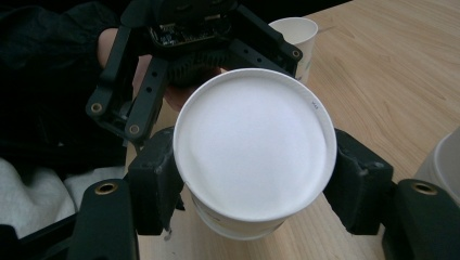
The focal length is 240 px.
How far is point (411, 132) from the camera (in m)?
0.261
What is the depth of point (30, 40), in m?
0.226
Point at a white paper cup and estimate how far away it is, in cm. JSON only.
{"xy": [254, 142], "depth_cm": 8.2}
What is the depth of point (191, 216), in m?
0.254
